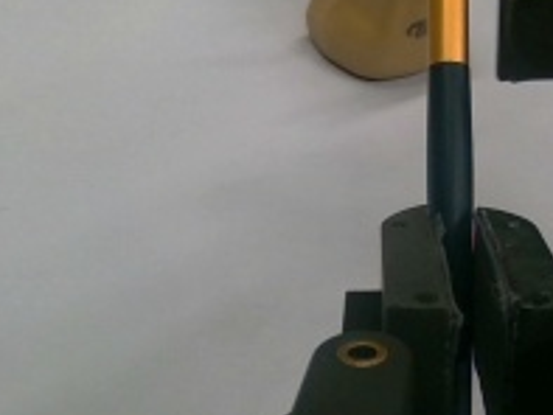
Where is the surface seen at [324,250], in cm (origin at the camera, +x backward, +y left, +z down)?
(-23.2, -1.9, 1.7)

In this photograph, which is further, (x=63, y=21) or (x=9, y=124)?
(x=63, y=21)

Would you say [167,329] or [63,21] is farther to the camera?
[63,21]

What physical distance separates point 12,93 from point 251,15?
141mm

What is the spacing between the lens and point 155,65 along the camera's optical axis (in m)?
0.31

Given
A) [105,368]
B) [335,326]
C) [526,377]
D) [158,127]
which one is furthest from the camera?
[158,127]

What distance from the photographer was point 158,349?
191 millimetres

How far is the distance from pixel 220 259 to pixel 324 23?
163 mm

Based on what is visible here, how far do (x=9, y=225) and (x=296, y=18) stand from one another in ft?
0.70

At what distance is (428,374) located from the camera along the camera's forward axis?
0.07 metres

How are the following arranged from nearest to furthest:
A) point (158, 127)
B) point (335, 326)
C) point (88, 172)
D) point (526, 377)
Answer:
point (526, 377) → point (335, 326) → point (88, 172) → point (158, 127)

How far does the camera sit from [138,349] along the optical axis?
0.19 m

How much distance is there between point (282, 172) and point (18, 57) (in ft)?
0.42

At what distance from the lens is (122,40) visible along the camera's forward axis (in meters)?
0.32

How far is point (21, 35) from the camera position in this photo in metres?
0.31

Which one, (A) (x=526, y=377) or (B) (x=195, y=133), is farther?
(B) (x=195, y=133)

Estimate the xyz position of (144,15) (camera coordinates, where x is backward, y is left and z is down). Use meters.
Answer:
(-0.339, 0.065, -0.098)

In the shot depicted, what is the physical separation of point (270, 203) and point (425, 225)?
0.16m

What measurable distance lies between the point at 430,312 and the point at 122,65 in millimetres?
260

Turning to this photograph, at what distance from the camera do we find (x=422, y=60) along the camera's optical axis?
0.33 metres

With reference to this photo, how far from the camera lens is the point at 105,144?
0.26m

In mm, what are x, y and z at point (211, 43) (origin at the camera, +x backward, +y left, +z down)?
(-331, 31, -84)

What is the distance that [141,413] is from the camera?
17.5cm
